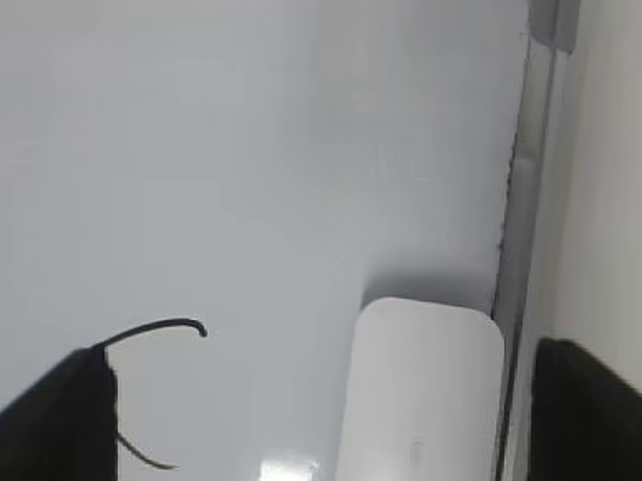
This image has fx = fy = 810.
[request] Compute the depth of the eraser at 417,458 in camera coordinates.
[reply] 0.359 m
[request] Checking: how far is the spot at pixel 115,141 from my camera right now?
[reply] 0.377 m
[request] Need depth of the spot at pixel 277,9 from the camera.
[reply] 0.373 m
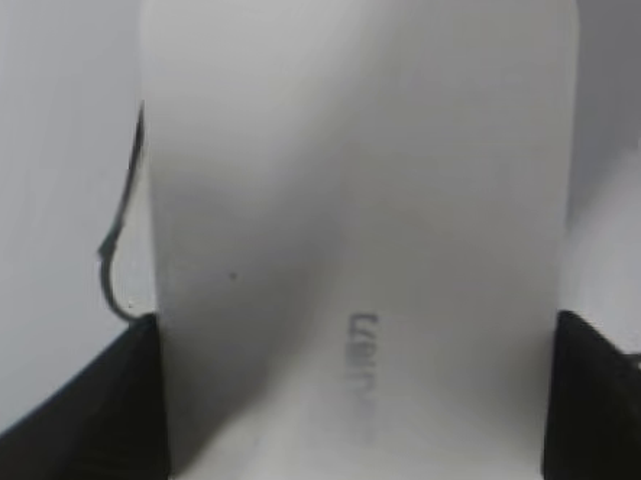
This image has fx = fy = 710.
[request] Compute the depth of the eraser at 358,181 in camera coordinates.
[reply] 0.101 m
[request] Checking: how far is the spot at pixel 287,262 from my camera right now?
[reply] 0.104 m
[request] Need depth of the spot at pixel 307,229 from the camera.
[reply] 0.103 m
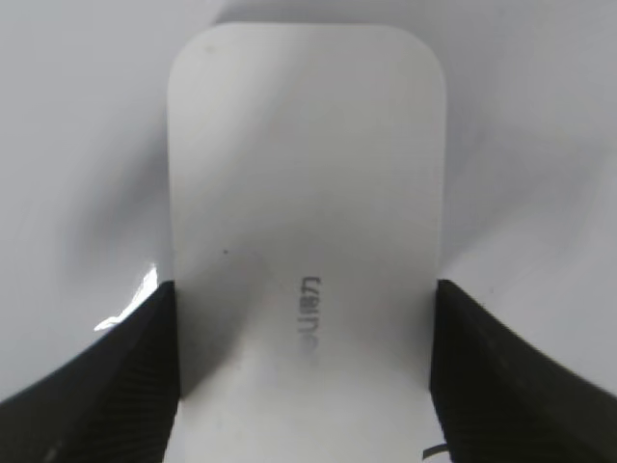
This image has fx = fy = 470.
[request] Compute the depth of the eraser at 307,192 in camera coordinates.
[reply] 0.102 m
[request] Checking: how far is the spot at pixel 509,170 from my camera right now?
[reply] 0.154 m
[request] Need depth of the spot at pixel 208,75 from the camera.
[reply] 0.099 m
